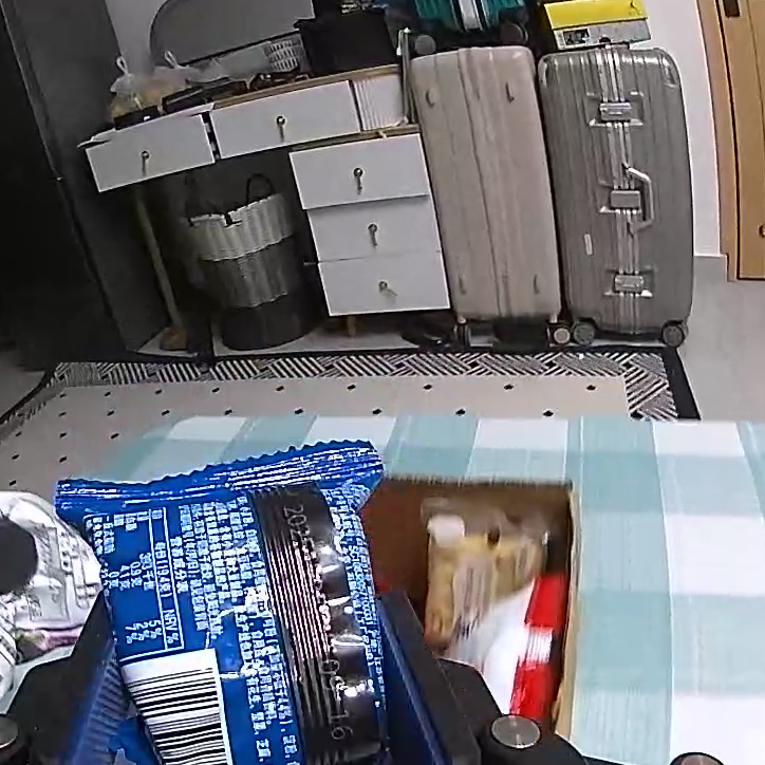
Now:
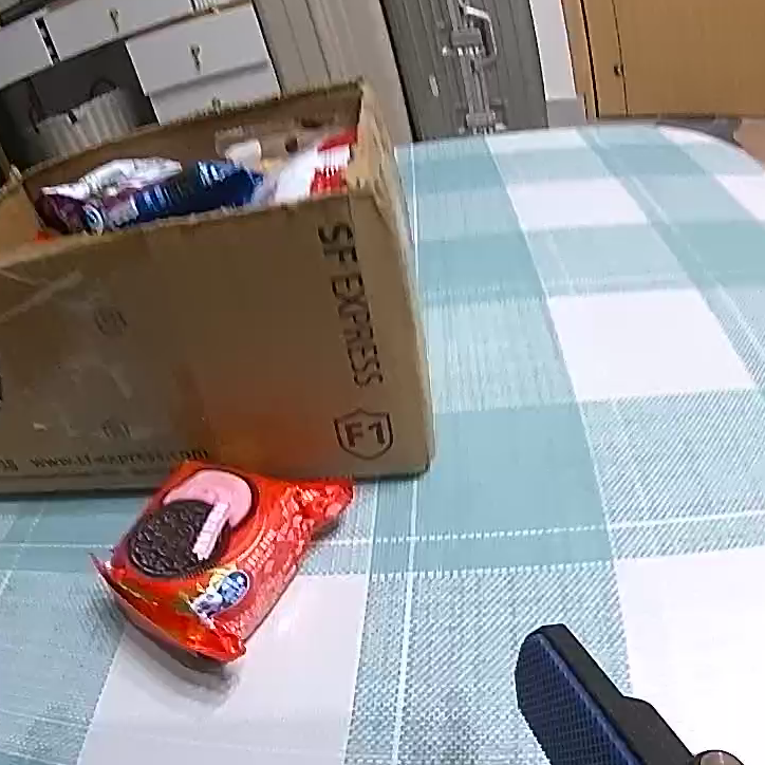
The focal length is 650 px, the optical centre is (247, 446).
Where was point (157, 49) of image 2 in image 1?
[321, 165]
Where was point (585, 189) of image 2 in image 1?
[733, 532]
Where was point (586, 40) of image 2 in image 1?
[736, 197]
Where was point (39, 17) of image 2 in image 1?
[205, 111]
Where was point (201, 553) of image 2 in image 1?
out of view
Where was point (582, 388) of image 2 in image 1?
out of view
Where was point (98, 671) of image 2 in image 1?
out of view
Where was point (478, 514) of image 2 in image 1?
out of view
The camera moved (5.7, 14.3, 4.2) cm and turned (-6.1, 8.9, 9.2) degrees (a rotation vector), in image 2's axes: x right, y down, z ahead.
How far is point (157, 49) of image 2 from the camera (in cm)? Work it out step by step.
Same point in image 1: (321, 165)
Lens distortion: too large to triangulate
Depth by eye: about 156.8 cm
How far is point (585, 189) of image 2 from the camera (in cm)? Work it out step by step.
Same point in image 1: (733, 532)
Lens distortion: too large to triangulate
Depth by eye: about 37.3 cm
